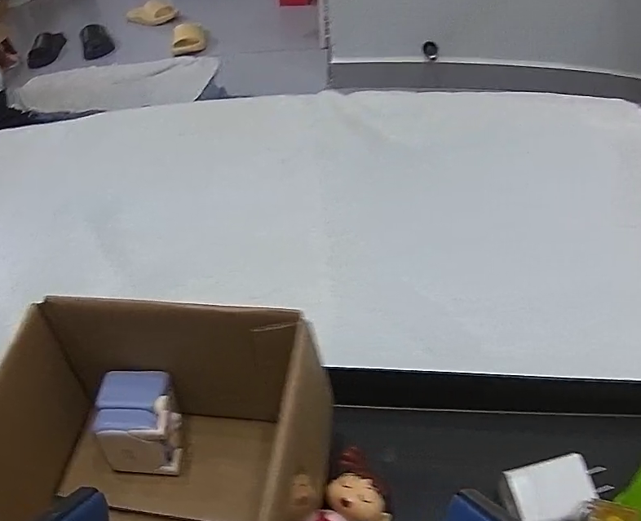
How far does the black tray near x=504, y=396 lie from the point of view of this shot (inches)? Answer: 13.4
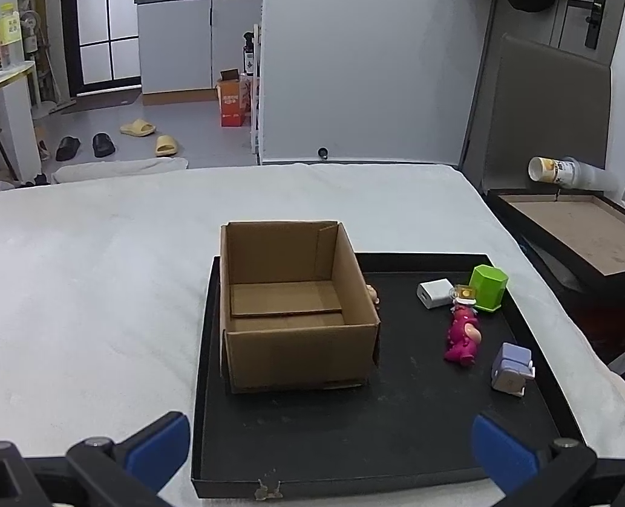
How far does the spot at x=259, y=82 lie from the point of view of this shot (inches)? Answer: 72.3
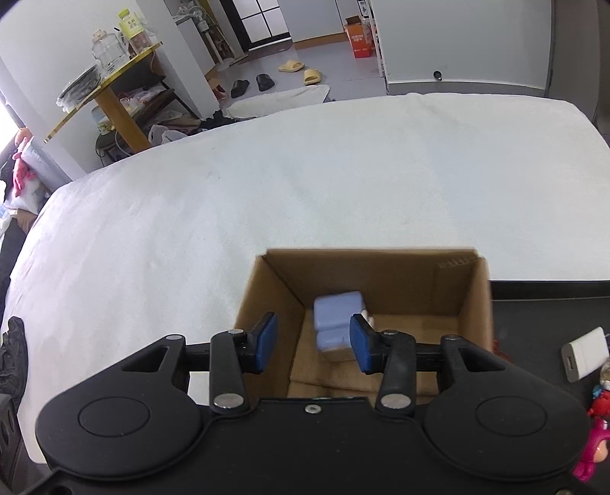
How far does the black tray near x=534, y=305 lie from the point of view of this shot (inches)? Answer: 8.0
